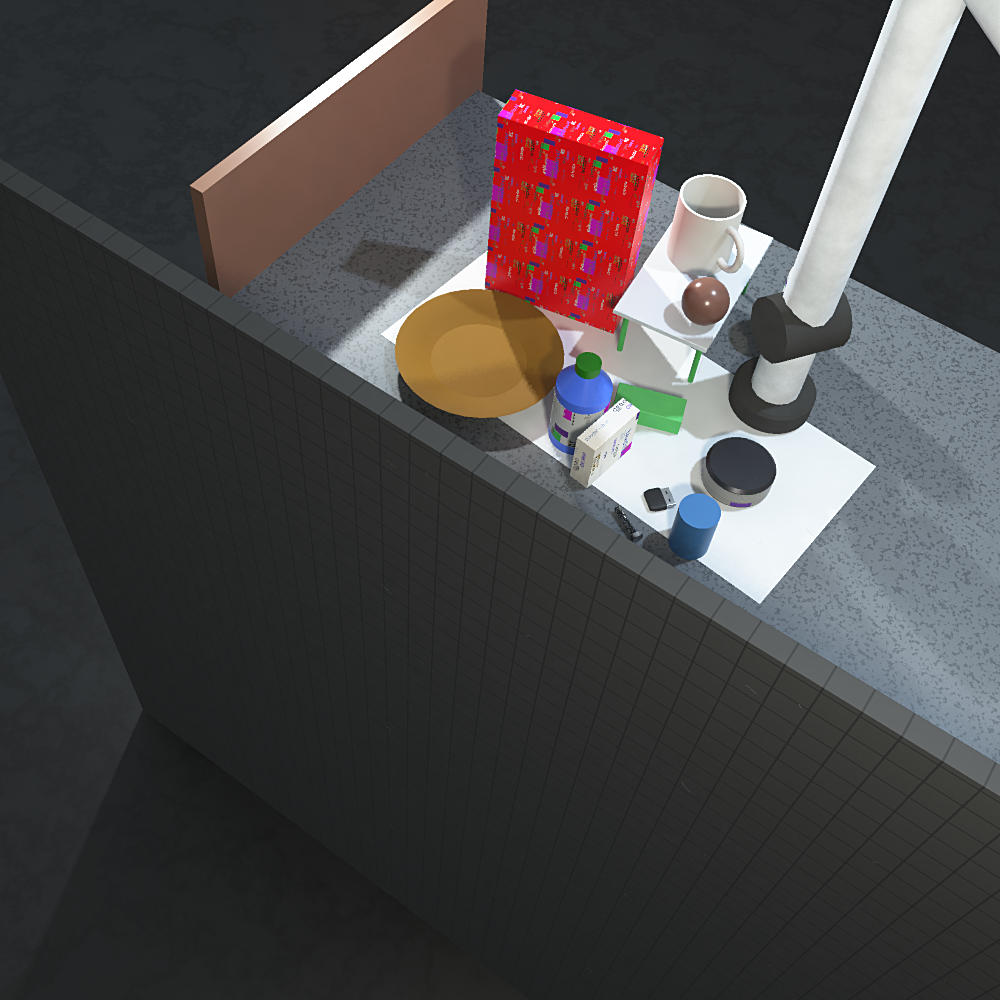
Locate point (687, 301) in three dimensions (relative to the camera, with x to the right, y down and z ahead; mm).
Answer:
(225, -238, 1455)

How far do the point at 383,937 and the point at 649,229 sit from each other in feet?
3.711

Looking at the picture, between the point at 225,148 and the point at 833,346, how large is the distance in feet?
6.132

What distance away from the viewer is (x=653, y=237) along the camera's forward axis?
5.578 feet

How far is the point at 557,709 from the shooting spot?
1.056 metres

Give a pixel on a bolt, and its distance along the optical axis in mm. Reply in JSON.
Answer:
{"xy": [629, 526], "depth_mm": 1411}

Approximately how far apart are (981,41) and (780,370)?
2330 mm

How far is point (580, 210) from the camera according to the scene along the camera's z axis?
145.1cm

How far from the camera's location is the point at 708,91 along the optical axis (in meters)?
3.074

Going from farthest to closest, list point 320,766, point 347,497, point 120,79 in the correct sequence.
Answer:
point 120,79, point 320,766, point 347,497

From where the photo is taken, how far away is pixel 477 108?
1.832 meters

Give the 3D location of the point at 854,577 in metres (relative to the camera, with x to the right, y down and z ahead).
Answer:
(0.411, 0.090, 1.404)

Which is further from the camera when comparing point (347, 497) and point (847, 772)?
point (347, 497)

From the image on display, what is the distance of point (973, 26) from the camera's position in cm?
330.9

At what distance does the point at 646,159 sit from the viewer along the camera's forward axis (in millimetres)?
1365

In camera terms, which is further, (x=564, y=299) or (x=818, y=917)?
(x=564, y=299)

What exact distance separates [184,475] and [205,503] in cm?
3.7

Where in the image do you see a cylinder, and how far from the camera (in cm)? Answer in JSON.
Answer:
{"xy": [694, 526], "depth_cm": 134.8}

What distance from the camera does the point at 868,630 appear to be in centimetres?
136.6
